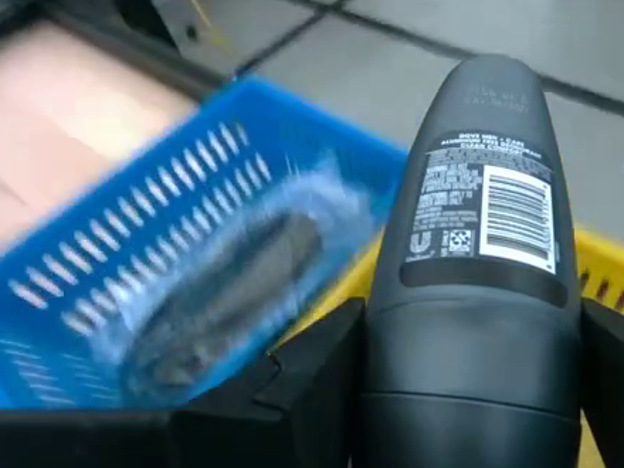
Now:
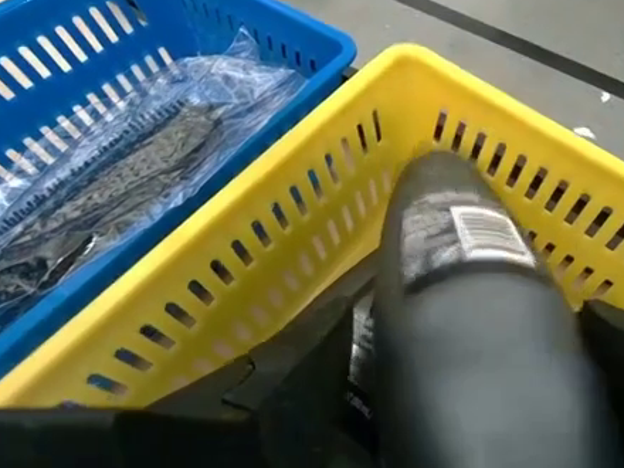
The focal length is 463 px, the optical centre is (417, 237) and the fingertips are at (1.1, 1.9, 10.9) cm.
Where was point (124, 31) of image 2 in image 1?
[231, 150]
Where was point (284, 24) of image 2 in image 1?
[357, 146]
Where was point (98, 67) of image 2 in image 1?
[214, 182]
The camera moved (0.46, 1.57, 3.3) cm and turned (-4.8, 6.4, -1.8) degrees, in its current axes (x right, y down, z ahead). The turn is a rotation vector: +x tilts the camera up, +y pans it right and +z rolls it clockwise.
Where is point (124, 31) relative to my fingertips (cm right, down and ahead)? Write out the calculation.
Match in image 1: (231, 150)
Lens distortion: small
Without the rotation = (231, 150) rotated by (4.8, -6.4, 1.8) degrees = (167, 96)
Parallax in y = 96 - 31 = 65 px
Pixels from centre = 96 - 237 = -141 px
Depth = (focal length * move down - pixels from centre * move ahead) / parallax = (463 * 1.57 - (-141) * 3.3) / 65 = (726.91 - (-465.3)) / 65 = 1192.21 / 65 = 18.3 cm
Right of the camera = (x - centre x) * depth / focal length = (124 - 417) * 18.3 / 463 = -11.6 cm
Down from the camera = (y - centre y) * depth / focal length = (31 - 237) * 18.3 / 463 = -8.1 cm
Offset = (right, down, depth) - fingertips = (-11.6, -8.1, 18.3) - (1.1, 1.9, 10.9) = (-12.7, -10.0, 7.4) cm
Is that point where the fingertips would close? no
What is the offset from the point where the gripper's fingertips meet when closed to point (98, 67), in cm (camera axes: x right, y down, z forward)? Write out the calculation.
Match in image 1: (214, 182)
Lens distortion: small
Without the rotation = (214, 182) rotated by (4.8, -6.4, 1.8) degrees = (148, 130)
Parallax in y = 130 - 67 = 63 px
Pixels from centre = 130 - 237 = -107 px
Depth = (focal length * move down - pixels from centre * move ahead) / parallax = (463 * 1.57 - (-107) * 3.3) / 63 = (726.91 - (-353.1)) / 63 = 1080.01 / 63 = 17.1 cm
Right of the camera ~ -11.9 cm
Down from the camera ~ -6.4 cm
Offset = (right, down, depth) - fingertips = (-11.9, -6.4, 17.1) - (1.1, 1.9, 10.9) = (-13.0, -8.3, 6.2) cm
Is that point where the fingertips would close? no
